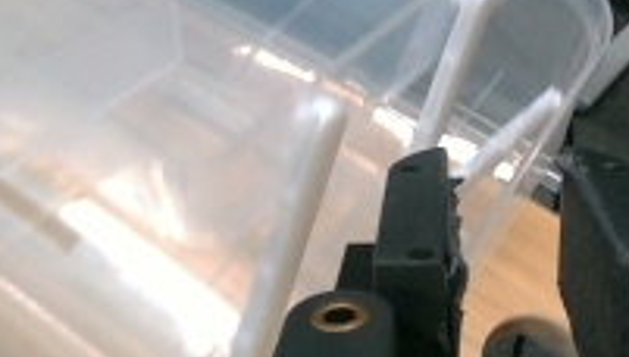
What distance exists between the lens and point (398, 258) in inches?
3.04

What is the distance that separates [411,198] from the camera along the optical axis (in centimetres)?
9.1

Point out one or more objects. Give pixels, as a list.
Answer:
- thin white tray link (508, 136)

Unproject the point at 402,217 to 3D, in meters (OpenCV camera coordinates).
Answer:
(0.011, 0.005, 0.086)

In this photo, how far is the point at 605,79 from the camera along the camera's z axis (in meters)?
1.344

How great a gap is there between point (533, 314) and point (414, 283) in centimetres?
26.2

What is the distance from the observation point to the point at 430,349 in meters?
0.078

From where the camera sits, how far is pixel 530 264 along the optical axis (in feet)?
1.091

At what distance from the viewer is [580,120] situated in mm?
1301

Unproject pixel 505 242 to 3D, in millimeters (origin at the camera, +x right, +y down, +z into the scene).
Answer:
(98, 33, 341)

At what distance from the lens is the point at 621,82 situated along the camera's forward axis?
137.5 cm

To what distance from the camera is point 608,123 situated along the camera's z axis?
1297 mm
